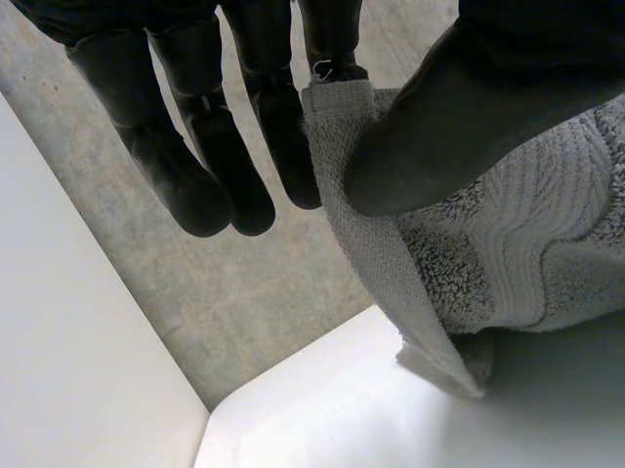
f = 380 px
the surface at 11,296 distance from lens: 36.3 centimetres
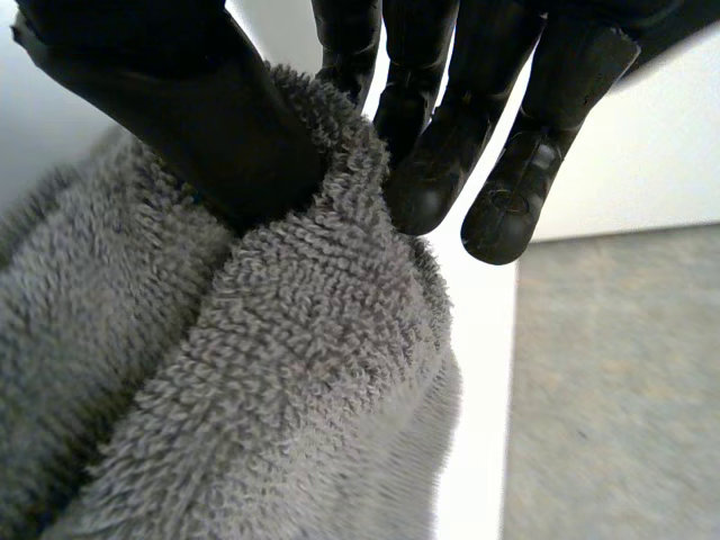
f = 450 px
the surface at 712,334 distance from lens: 61.0 centimetres
